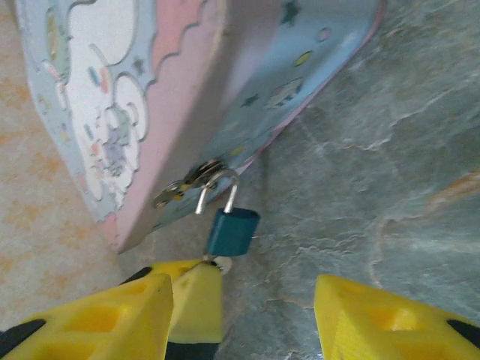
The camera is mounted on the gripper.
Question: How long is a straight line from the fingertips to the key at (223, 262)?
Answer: 6.9 centimetres

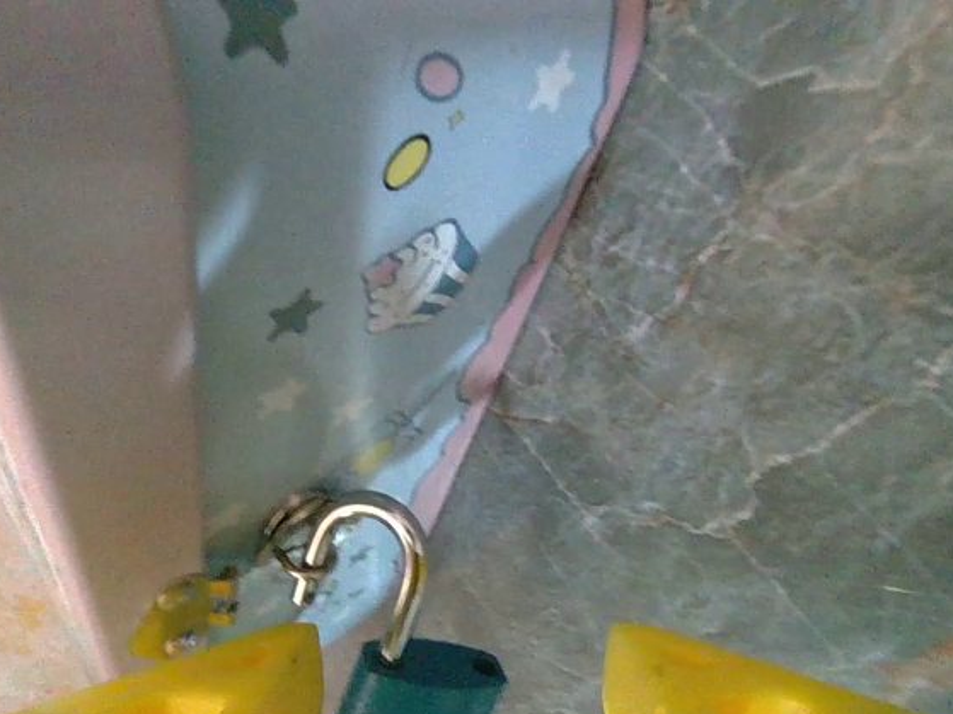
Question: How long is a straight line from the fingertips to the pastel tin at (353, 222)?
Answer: 6.0 centimetres

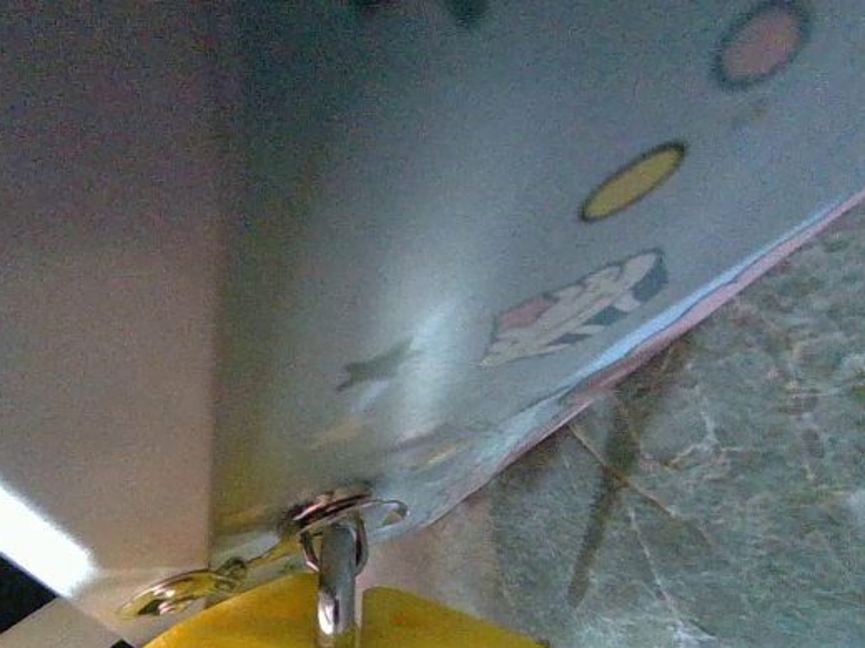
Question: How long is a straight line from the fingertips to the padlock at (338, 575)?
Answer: 1.4 centimetres

